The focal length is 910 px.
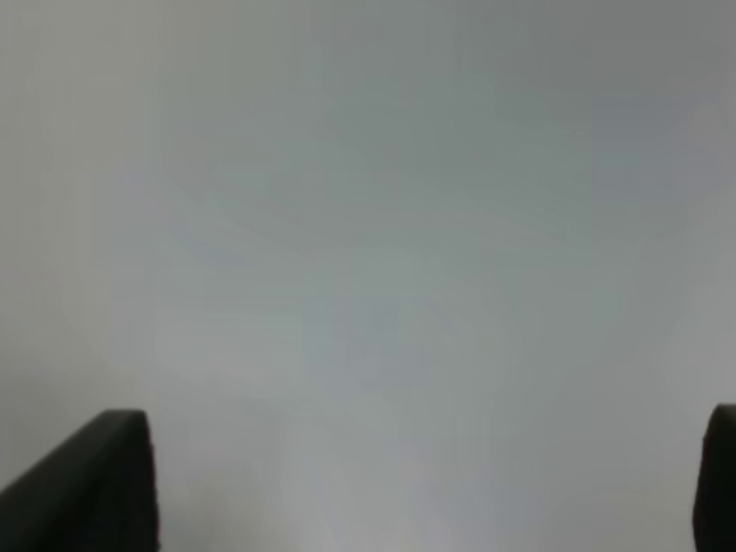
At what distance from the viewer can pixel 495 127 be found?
327 mm

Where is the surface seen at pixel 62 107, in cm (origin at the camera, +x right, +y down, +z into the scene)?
(-10.0, -5.5, 30.6)

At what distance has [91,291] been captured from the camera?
329 millimetres

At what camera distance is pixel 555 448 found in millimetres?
368

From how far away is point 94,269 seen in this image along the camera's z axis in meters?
0.327

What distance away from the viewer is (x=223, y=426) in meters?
0.350

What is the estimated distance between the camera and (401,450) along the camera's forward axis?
361mm

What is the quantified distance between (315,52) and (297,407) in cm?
13.3

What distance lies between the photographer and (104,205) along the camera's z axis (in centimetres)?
31.9

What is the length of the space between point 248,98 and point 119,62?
4.2 cm

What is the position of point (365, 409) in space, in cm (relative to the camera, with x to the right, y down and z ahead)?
(-0.1, 5.1, 35.5)

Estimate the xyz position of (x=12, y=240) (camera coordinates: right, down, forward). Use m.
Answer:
(-0.121, -0.012, 0.320)

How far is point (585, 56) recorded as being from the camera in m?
0.322

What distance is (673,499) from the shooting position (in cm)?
38.0

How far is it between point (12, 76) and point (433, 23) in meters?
0.139

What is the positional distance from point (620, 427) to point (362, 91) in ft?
0.562

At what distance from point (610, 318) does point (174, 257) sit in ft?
0.549

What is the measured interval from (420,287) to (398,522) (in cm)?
9.8
